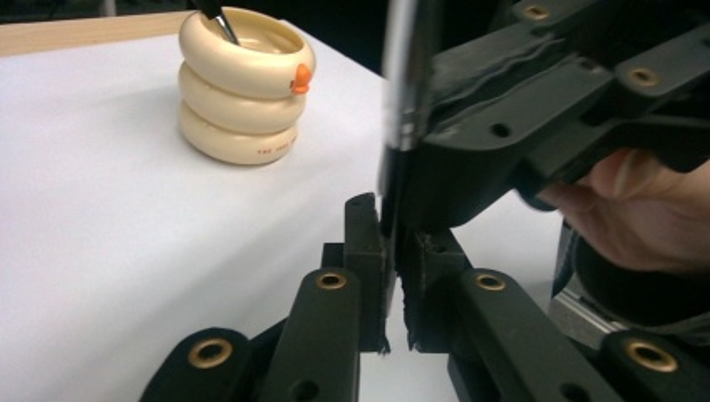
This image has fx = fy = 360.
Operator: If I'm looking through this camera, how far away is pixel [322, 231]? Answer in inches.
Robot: 11.3 in
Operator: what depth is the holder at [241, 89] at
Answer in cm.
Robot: 25.6 cm
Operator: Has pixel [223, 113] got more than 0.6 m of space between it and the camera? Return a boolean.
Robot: false
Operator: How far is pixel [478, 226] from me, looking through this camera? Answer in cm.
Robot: 35.9 cm
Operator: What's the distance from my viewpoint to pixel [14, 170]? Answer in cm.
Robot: 23.7 cm
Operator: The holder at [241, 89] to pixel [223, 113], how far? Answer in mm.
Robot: 26 mm
